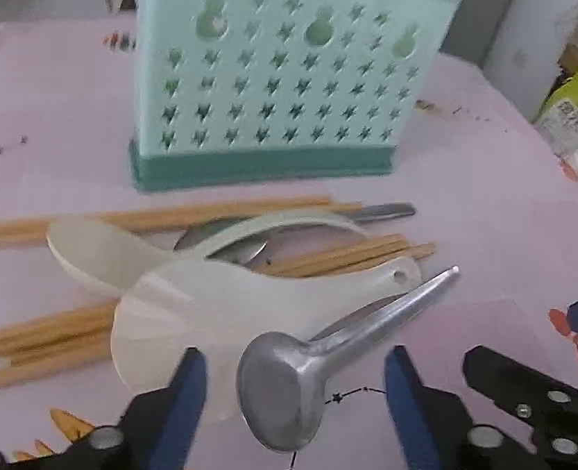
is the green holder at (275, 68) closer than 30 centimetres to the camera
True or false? true
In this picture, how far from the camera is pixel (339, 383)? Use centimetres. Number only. 20.5
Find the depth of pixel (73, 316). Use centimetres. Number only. 18.8
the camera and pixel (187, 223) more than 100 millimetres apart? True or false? true
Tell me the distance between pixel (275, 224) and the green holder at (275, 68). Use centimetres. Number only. 9.4
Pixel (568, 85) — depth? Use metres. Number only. 1.120
